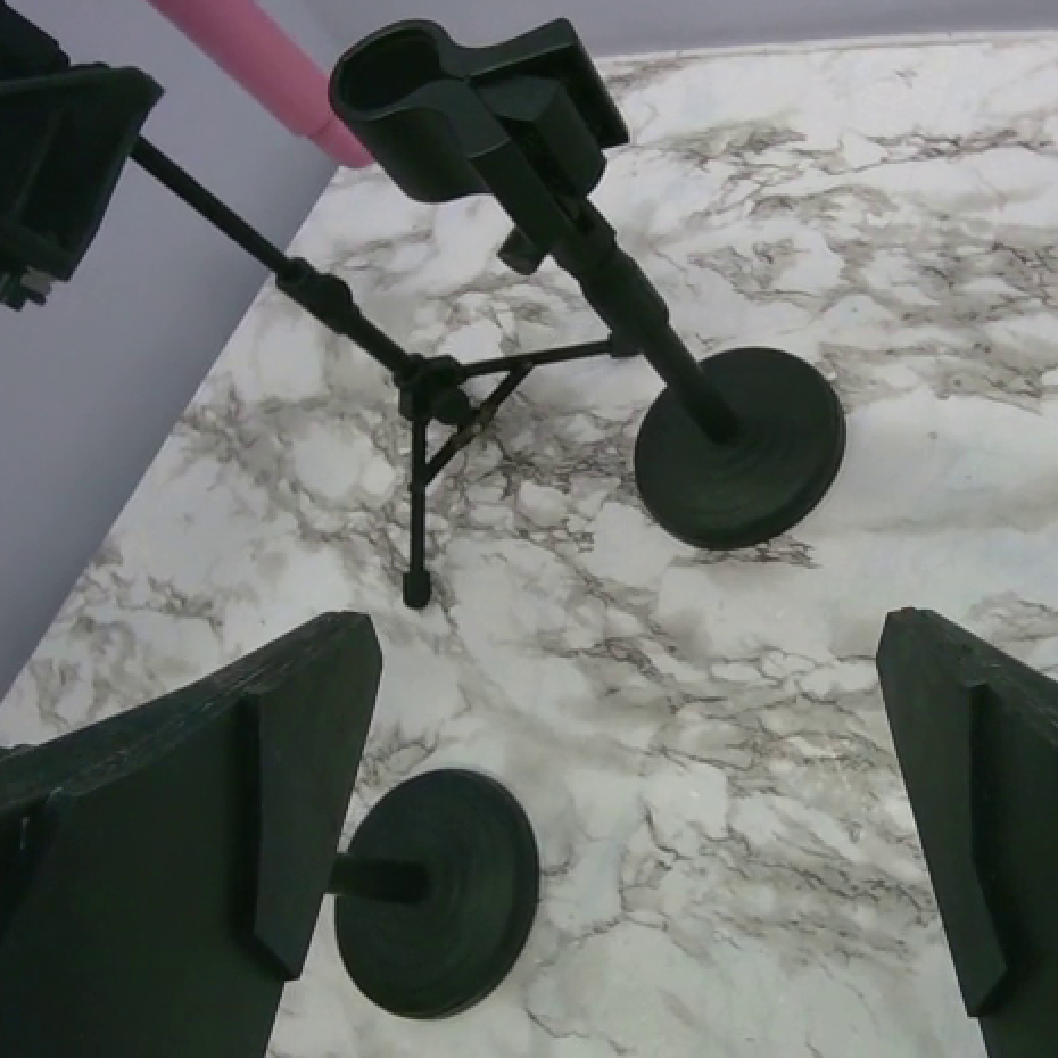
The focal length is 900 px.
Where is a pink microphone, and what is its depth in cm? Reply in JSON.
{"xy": [235, 44], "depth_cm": 39.3}
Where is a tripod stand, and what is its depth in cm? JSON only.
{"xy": [513, 119], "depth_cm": 25.6}
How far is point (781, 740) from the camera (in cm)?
38.4
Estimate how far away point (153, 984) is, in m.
0.08
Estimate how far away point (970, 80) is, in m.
0.50
